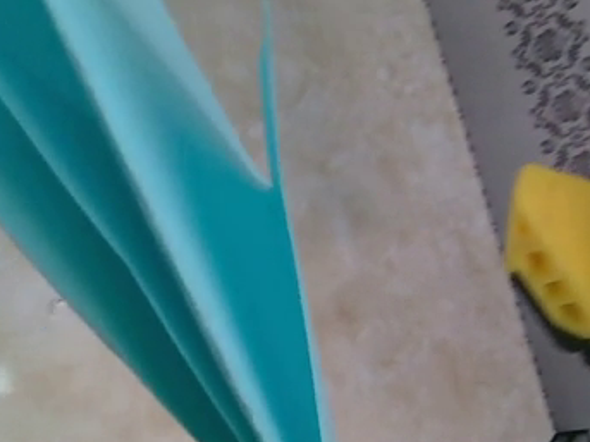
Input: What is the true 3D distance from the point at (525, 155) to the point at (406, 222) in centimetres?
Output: About 25.8cm, straight-line.
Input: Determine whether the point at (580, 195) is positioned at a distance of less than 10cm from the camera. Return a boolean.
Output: false
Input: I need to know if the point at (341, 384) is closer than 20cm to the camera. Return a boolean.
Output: false
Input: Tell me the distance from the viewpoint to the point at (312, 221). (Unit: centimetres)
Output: 36.4cm, roughly.
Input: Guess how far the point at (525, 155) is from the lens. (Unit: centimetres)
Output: It's roughly 65.4cm from the lens.
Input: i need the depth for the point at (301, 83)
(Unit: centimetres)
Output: The camera is 39.7cm from the point at (301, 83).
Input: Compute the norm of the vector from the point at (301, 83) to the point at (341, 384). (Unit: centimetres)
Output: approx 17.2cm
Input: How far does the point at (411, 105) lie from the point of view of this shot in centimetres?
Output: The depth is 51.7cm.
